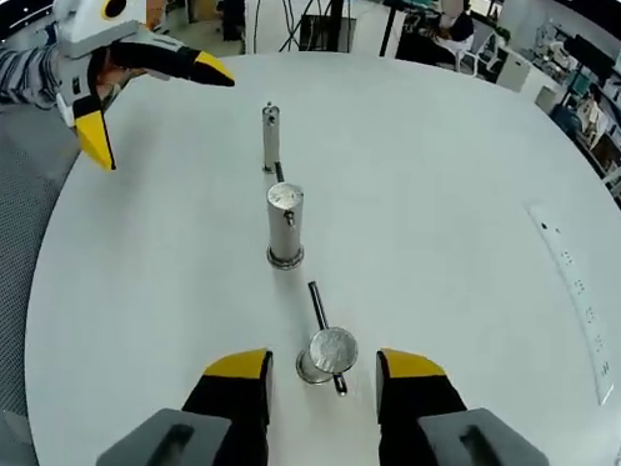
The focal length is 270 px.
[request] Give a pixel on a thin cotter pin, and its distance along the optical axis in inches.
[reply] (319, 304), 7 inches
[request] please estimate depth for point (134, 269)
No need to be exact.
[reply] 7 inches
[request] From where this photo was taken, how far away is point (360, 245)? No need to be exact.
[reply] 8 inches
